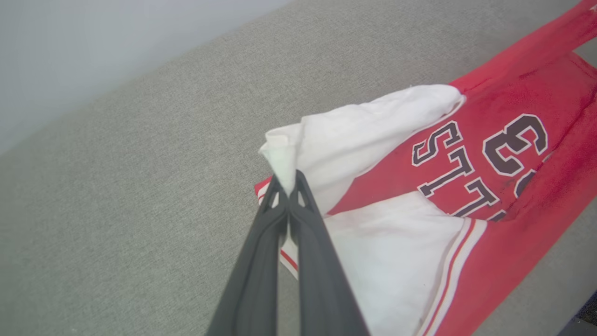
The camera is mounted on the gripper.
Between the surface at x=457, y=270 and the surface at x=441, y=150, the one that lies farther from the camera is the surface at x=441, y=150.
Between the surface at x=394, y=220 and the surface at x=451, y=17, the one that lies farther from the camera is the surface at x=451, y=17.
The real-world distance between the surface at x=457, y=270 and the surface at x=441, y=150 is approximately 112 millimeters.
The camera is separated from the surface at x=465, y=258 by 185 millimeters.
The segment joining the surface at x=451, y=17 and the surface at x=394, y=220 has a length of 306 millimeters.
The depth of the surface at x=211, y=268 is 199 millimeters.
